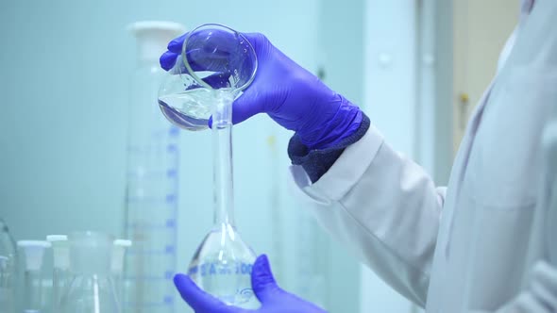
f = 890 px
Input: Tell me the distance from the viewpoint to the flask neck at 223,160. Use centimeters.
Output: Roughly 70.3 centimeters.
Input: Tell me the distance from the viewpoint to the glass beaker at 206,74. Use centimeters.
Output: Roughly 73.7 centimeters.
Input: Tell me the distance from the viewpoint to the purple nitrile glove at 281,93. Use centimeters.
Output: Roughly 79.9 centimeters.
Input: How much distance lies between the glass beaker at 206,74 and the flask neck at 223,160, point to point in centimeters?
Output: 8.1 centimeters
Input: How wide does the hand have to open to take the flask neck at 223,160 in centimeters?
Output: Something like 1.4 centimeters.
